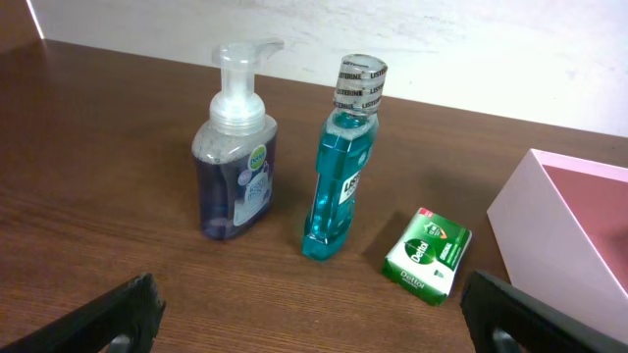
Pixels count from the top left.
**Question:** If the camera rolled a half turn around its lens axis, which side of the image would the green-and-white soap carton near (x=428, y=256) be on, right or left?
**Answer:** left

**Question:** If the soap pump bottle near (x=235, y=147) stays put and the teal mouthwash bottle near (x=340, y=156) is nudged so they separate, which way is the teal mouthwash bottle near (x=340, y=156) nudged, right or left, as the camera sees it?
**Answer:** right

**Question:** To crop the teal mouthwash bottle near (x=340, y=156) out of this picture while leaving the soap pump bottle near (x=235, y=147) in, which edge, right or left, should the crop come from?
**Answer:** right

